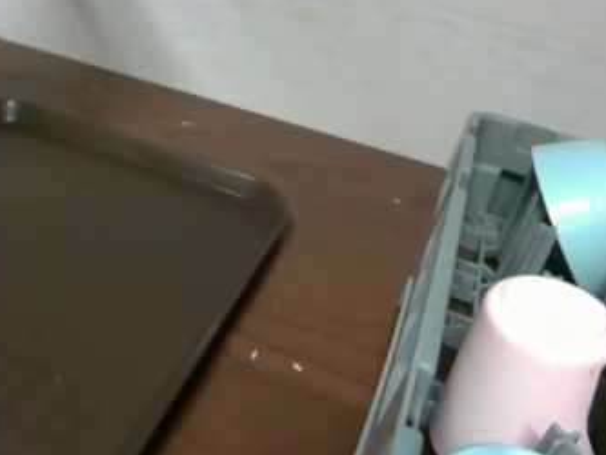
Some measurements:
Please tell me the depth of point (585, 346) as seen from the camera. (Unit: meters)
0.238 meters

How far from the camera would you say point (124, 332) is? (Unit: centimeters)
33.1 centimeters

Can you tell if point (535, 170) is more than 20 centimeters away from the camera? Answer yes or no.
yes

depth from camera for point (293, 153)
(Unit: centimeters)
57.2 centimeters

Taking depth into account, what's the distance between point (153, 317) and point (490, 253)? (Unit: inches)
10.4 inches

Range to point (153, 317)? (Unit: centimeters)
34.6 centimeters

